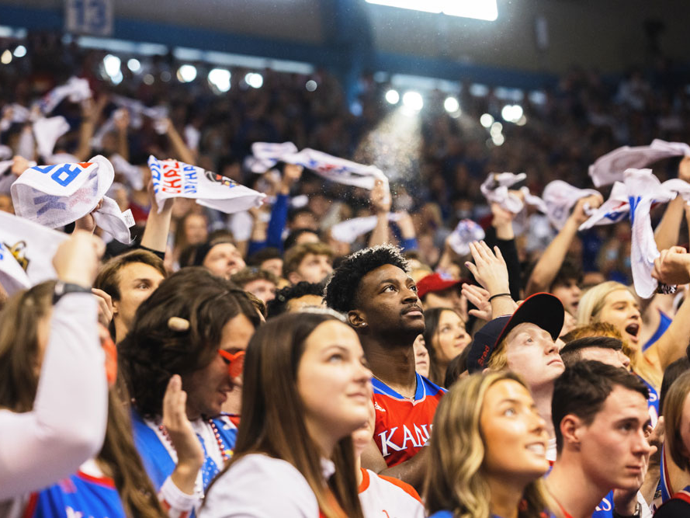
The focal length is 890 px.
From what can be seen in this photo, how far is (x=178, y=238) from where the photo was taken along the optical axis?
18.7 ft

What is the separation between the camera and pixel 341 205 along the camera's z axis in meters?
6.97

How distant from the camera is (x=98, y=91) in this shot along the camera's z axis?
871cm

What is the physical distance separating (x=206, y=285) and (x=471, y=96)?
11.2 m

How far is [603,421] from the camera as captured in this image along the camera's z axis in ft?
7.98

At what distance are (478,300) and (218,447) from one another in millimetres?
1631

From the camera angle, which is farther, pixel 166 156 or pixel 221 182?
pixel 166 156

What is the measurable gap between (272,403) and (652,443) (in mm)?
2001

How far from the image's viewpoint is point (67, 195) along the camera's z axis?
121 inches

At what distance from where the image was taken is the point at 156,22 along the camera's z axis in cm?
1127

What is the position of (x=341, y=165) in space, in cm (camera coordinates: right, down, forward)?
(-2, -56, 530)

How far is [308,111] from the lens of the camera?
11308 millimetres

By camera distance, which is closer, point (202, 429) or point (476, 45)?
point (202, 429)

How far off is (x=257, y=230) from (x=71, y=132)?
3098 mm

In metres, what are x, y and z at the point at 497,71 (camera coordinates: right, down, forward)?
(2.40, -2.94, 13.99)

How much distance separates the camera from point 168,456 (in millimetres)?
2209

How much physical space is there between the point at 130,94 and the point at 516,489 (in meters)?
8.35

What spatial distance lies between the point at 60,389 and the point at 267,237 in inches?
166

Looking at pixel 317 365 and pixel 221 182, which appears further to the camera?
pixel 221 182

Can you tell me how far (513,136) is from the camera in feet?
42.6

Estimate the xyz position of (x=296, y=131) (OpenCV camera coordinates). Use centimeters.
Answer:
(-58, -151, 1050)

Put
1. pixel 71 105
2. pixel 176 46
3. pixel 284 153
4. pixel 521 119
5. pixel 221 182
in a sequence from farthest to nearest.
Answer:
pixel 521 119 > pixel 176 46 > pixel 71 105 > pixel 284 153 > pixel 221 182

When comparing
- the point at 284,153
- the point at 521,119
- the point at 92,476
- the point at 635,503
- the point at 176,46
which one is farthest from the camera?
the point at 521,119
